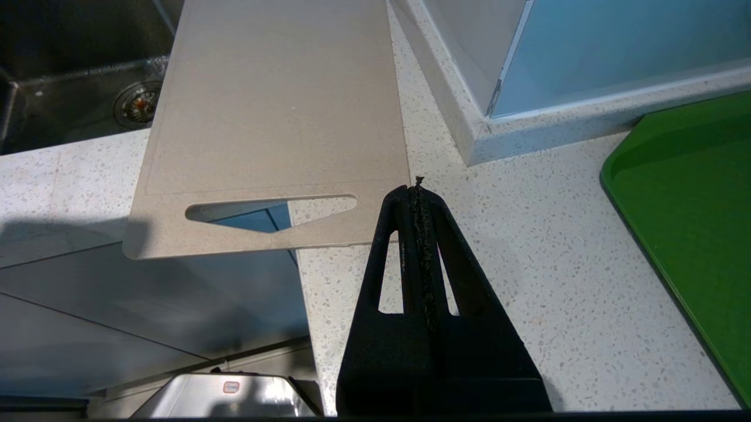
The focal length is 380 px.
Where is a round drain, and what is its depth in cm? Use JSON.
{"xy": [134, 109], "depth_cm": 67.9}
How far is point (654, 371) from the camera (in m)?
0.272
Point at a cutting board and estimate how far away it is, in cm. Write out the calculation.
Position in the image: (277, 129)
Edges: (152, 129), (402, 129)
Apparent span = 402 - 152 = 250 px
Actual span: about 25.4 cm
Distance = focal length * actual span / apparent span = 380 * 25.4 / 250 = 38.6 cm
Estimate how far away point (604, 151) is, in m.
0.369
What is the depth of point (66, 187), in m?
0.344
